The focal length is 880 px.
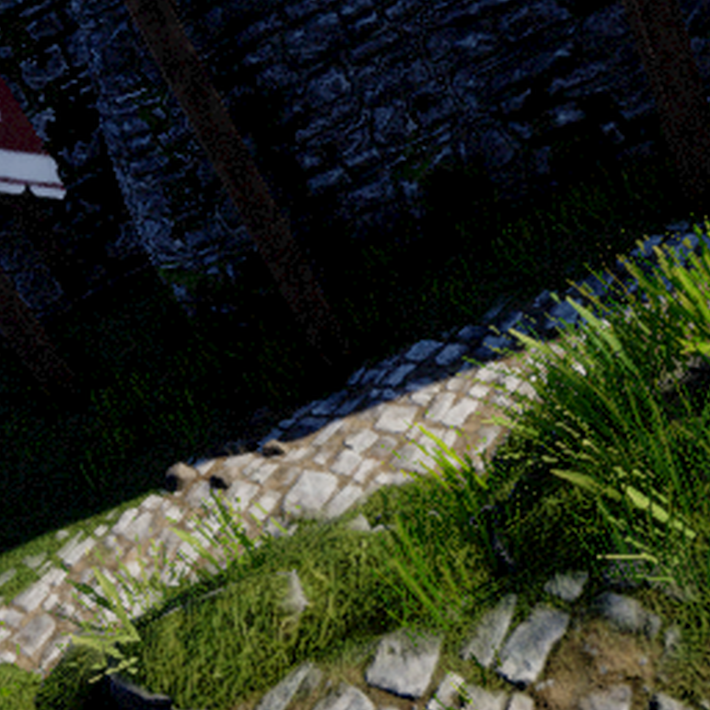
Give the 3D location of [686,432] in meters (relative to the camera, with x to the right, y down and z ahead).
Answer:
(1.25, 0.25, 3.98)

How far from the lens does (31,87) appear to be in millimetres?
12561

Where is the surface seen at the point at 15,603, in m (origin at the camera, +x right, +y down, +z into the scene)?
(-3.35, 2.39, 8.56)

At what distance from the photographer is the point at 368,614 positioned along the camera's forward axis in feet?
15.8

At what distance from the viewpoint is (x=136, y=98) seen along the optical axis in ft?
31.3

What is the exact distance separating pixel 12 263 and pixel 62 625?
7739 millimetres

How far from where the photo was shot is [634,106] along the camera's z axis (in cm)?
1048

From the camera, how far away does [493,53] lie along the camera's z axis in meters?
10.1

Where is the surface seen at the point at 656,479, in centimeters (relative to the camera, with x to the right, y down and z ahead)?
(123, 48, 436)

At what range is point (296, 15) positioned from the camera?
9.64 m

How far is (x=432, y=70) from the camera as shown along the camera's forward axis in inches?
398

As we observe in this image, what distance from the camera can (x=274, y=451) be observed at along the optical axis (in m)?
8.89

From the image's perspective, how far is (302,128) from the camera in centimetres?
1017

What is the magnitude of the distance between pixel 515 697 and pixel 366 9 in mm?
7790
